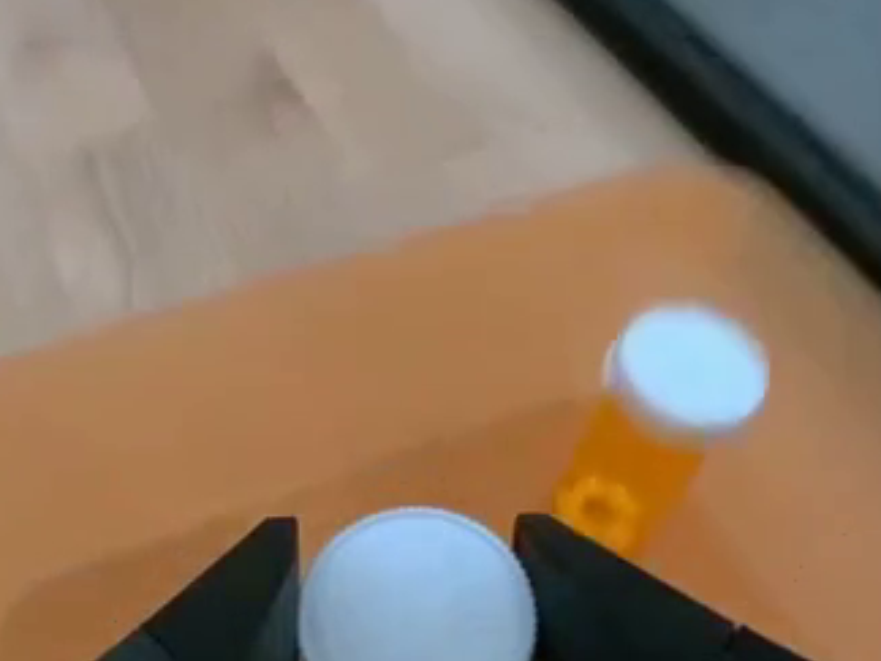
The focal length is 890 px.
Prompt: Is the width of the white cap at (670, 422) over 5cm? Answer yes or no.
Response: No

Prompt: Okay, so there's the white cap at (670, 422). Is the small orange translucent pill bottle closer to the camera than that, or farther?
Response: Closer

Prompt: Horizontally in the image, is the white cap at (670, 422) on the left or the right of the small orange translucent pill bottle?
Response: Right

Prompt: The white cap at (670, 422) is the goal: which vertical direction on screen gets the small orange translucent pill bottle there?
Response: Up

